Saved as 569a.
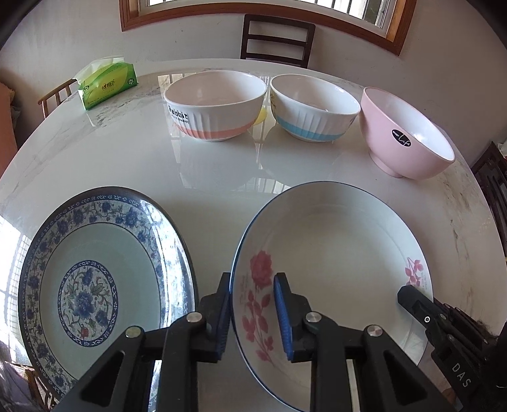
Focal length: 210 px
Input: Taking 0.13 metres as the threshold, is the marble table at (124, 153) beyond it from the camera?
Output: yes
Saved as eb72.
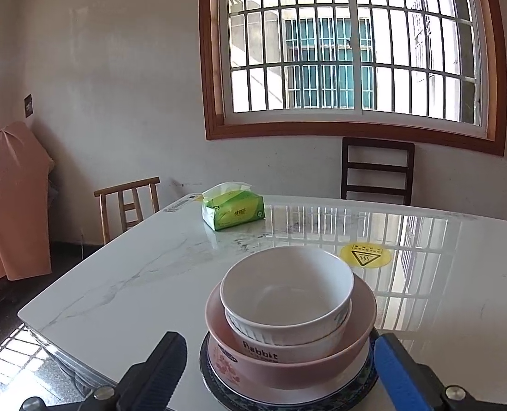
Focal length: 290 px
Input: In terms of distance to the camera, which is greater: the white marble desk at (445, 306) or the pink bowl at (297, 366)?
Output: the white marble desk
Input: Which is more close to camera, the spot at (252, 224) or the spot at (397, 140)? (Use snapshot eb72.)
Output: the spot at (252, 224)
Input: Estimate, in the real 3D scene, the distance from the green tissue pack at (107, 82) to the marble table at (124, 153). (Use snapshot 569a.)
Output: 0.251 metres
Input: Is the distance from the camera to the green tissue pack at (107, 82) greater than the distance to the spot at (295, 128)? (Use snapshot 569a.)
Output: yes
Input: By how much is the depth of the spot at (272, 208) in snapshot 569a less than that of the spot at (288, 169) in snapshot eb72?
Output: 1.221 metres
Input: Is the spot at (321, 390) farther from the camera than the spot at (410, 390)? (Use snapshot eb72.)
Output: yes
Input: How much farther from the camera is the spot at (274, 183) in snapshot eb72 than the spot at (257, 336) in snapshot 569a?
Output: 1.307 metres
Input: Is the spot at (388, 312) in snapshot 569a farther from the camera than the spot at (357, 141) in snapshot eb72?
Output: no
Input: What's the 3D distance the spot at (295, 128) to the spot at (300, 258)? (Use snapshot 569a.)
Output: 0.142 metres
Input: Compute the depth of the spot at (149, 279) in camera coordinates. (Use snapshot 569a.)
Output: 0.122 metres
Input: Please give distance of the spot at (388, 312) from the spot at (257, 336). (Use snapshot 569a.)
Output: 0.110 metres
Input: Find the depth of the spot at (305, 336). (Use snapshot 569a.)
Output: 0.066 metres
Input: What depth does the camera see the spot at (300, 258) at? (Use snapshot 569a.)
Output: 0.143 metres
